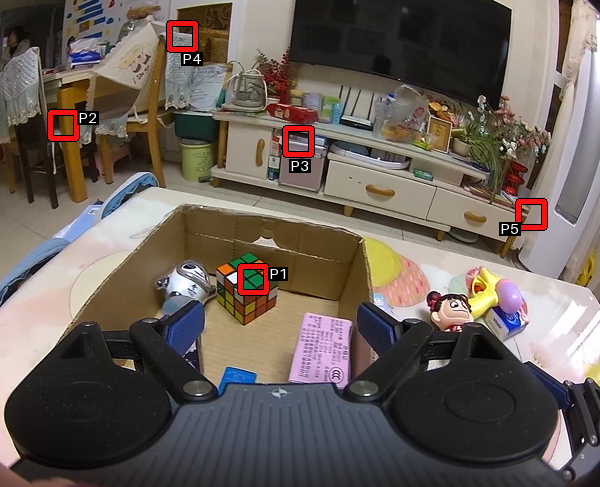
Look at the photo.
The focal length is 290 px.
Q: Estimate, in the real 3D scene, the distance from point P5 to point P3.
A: The distance is about 118.1cm.
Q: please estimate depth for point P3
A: About 117.0cm from the camera.
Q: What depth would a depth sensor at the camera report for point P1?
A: I'd estimate 26.8cm.
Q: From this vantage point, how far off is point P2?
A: 86.1cm, roughly.
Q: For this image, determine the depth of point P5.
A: Approximately 105.7cm.
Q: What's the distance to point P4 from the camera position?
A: 97.0cm or so.
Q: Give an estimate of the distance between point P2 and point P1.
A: Straight line: 128.6cm.
